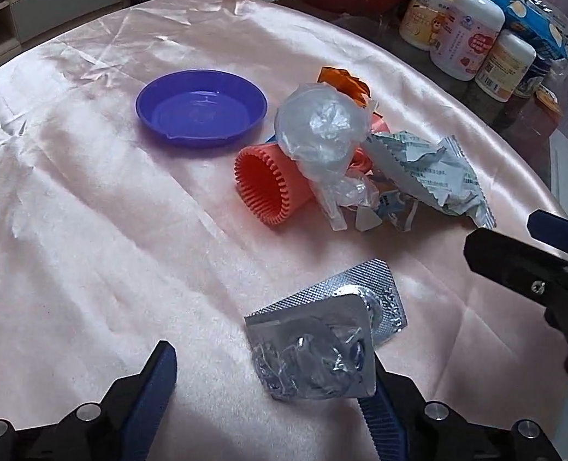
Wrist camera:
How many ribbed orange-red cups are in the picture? There is one ribbed orange-red cup.
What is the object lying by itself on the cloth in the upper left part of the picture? A shallow round purple lid or dish
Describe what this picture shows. Black gripper parts are seen over a pale pinkish cloth holding silvery foil packaging, a pile of crumpled wrappers with a ribbed cup, and a round purple dish, with some bottles in the top right corner.
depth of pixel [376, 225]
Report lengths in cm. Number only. 16.9
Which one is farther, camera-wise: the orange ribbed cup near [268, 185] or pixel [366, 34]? pixel [366, 34]
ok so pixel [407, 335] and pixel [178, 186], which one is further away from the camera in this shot pixel [178, 186]
